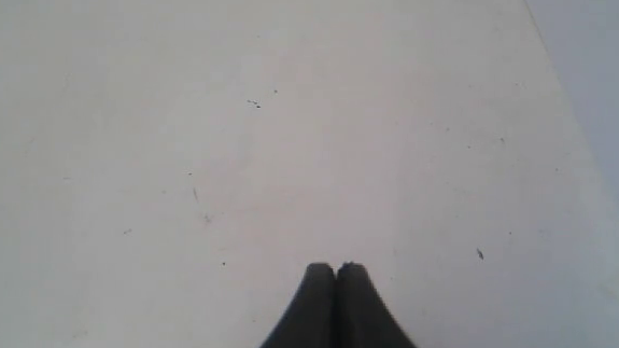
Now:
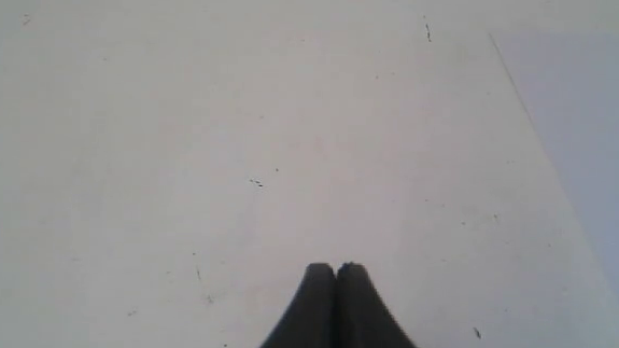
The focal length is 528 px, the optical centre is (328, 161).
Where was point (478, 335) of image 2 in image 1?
[480, 256]
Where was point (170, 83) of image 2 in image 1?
[162, 0]
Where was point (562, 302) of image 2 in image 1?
[566, 225]
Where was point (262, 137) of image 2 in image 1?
[259, 57]
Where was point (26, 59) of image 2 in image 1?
out of view
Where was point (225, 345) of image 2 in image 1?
[223, 263]
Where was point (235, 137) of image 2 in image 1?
[231, 57]
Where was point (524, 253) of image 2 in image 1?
[529, 177]
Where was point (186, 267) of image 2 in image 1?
[182, 188]
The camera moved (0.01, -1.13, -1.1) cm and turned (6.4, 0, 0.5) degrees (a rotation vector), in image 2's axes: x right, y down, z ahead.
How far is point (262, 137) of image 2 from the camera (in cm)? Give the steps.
Match in image 1: (259, 57)
Lens distortion: small
With the camera's turn undone = (259, 57) rotated by (-6.4, 0, -0.5) degrees = (259, 118)
Parallax in y = 118 − 137 = -19 px
Pixels from centre = 118 − 161 = -43 px
Depth = (focal length × move down − pixels from centre × move ahead) ÷ parallax = (528 × (-1.13) − (-43) × (-1.1)) ÷ (-19) = (-596.64 − 47.3) ÷ (-19) = -643.94 ÷ (-19) = 33.9 cm
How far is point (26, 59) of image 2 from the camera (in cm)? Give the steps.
Match in image 1: out of view, so can't triangulate
Depth by eye ≈ 39.0 cm
